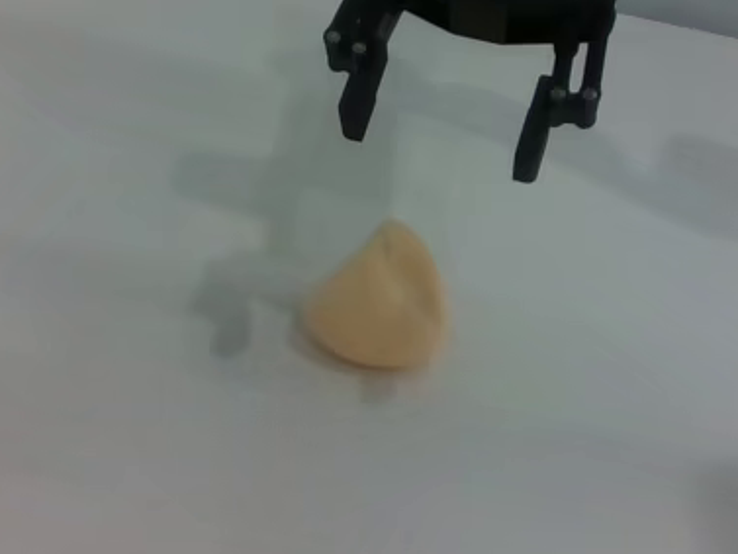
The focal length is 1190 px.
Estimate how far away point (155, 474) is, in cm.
40.4
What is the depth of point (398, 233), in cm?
47.7
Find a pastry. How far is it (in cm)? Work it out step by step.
Location: (378, 298)
Endpoints: (337, 358), (435, 263)
Apparent span = sqrt((435 - 337)**2 + (358 - 263)**2) = 136 px
Actual span ~ 5.5 cm
Distance from the camera = focal length * actual span / apparent span = 1190 * 5.5 / 136 = 48.1 cm
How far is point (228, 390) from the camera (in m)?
0.447
